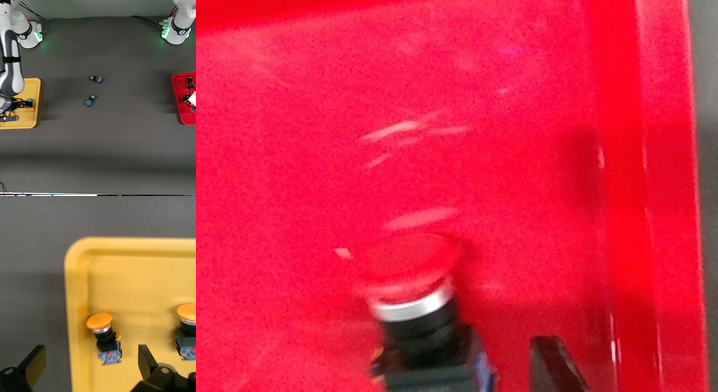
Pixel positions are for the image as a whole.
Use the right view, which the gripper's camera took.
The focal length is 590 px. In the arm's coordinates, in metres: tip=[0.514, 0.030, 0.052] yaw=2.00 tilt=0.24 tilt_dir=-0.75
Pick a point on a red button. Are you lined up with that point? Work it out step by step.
Red button: at (423, 338)
Where the gripper would land: (389, 321)
Error right in the image ≈ 0.011 m
Error up in the image ≈ -0.006 m
Image right, in the arm's axes = (cos(yaw), sin(yaw)) = (cos(2.00), sin(2.00)) = (-0.416, 0.909)
Image up, in the arm's axes = (-sin(yaw), cos(yaw)) = (-0.909, -0.416)
Move = error right × image right + error up × image up = 0.011 × (-0.416, 0.909) + (-0.006) × (-0.909, -0.416) = (0.001, 0.012) m
Target = tip + move = (0.514, 0.030) + (0.001, 0.012) = (0.515, 0.042) m
Length of the move = √(0.001² + 0.012²) = 0.012 m
Lined up (within 0.02 m)? 0.012 < 0.02, so yes
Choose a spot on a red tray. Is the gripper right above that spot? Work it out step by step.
Red tray: at (211, 133)
Where the gripper would land: (389, 321)
Error right in the image ≈ -0.075 m
Error up in the image ≈ 0.059 m
Image right, in the arm's axes = (cos(yaw), sin(yaw)) = (cos(2.00), sin(2.00)) = (-0.416, 0.909)
Image up, in the arm's axes = (-sin(yaw), cos(yaw)) = (-0.909, -0.416)
Move = error right × image right + error up × image up = -0.075 × (-0.416, 0.909) + 0.059 × (-0.909, -0.416) = (-0.022, -0.093) m
Target = tip + move = (0.514, 0.030) + (-0.022, -0.093) = (0.492, -0.063) m
Length of the move = √((-0.022)² + (-0.093)²) = 0.096 m
Lined up (within 0.02 m)? 0.096 ≥ 0.02, so no
